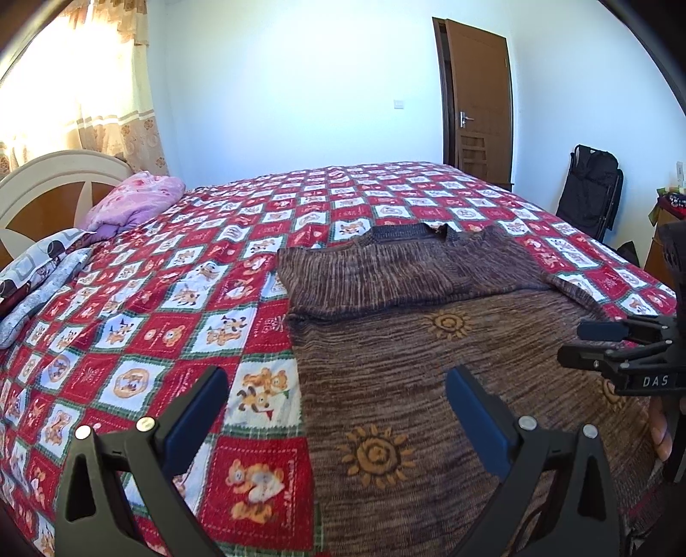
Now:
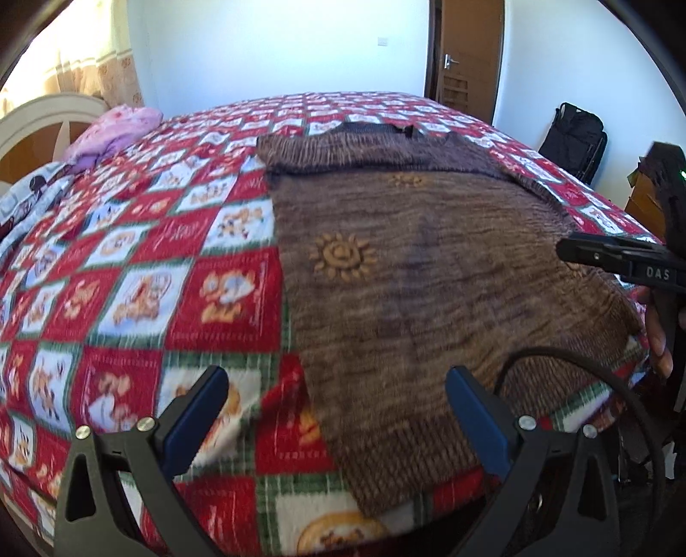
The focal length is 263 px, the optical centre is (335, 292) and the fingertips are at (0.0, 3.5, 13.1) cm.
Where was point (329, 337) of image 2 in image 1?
[361, 548]
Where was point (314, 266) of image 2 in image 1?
[347, 470]
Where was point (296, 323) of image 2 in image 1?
[328, 531]
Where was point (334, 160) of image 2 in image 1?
[365, 299]
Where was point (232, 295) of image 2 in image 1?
[261, 492]
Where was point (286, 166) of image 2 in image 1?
[312, 311]
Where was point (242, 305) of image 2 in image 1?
[272, 507]
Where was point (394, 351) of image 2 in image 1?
[423, 554]
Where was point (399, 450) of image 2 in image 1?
out of view
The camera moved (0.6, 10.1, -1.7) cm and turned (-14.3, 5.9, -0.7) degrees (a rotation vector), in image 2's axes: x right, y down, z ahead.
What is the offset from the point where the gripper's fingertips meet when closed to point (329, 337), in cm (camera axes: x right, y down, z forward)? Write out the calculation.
Same point in image 1: (361, 548)
Lens distortion: too large to triangulate
Estimated depth ≈ 15.7 cm
Right of the camera = (x - centre x) * depth / focal length = (329 - 335) * 15.7 / 263 = -0.4 cm
Down from the camera = (y - centre y) * depth / focal length = (337 - 292) * 15.7 / 263 = 2.7 cm
Offset = (right, down, depth) - fingertips = (-0.4, 2.7, 15.7) - (0.0, 3.5, 13.1) = (-0.4, -0.8, 2.6) cm
If I closed now, would that point be between the fingertips? no
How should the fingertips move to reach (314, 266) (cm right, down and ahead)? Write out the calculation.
Same point in image 1: (347, 470)
Lens distortion: too large to triangulate
Estimated depth ≈ 19.3 cm
Right of the camera = (x - centre x) * depth / focal length = (314 - 335) * 19.3 / 263 = -1.5 cm
Down from the camera = (y - centre y) * depth / focal length = (266 - 292) * 19.3 / 263 = -1.9 cm
Offset = (right, down, depth) - fingertips = (-1.5, -1.9, 19.3) - (0.0, 3.5, 13.1) = (-1.5, -5.4, 6.2) cm
If I closed now, would that point be between the fingertips? no
